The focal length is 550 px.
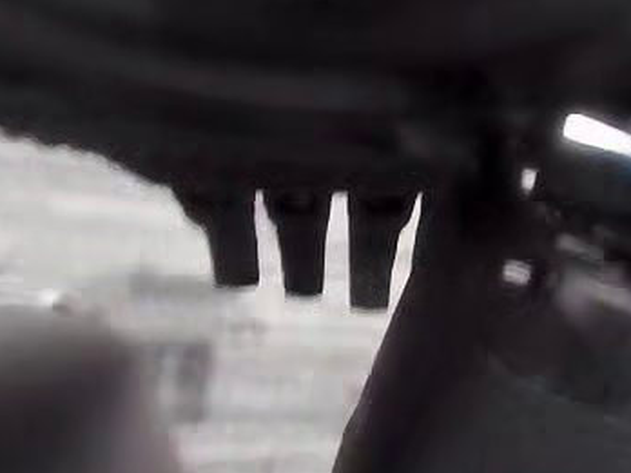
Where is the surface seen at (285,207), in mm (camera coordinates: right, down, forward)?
(-7, -7, 134)

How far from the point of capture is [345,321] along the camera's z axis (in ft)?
2.064

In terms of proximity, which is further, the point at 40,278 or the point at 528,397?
the point at 40,278

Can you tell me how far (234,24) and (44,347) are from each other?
0.272ft

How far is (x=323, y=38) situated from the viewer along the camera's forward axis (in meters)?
0.052

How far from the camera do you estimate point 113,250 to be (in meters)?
0.594

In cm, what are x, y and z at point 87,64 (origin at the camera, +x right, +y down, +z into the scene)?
(-2.2, -1.6, 5.8)

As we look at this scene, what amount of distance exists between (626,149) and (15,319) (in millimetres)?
120

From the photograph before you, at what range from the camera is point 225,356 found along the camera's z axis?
60.1cm

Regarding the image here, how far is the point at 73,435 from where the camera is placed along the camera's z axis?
0.093 meters

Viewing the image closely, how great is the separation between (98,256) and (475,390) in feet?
1.935

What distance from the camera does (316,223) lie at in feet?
0.460

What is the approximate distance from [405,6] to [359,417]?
0.046 meters

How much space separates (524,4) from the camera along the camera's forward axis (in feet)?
0.158

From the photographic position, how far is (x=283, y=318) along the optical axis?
0.617 m

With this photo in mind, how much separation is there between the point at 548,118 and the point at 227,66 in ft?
0.099

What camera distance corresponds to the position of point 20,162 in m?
0.587

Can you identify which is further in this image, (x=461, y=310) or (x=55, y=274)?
(x=55, y=274)

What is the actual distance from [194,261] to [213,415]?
16.9cm

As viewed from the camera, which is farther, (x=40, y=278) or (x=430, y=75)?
(x=40, y=278)

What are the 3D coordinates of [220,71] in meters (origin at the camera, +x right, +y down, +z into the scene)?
(-0.009, -0.015, 0.055)
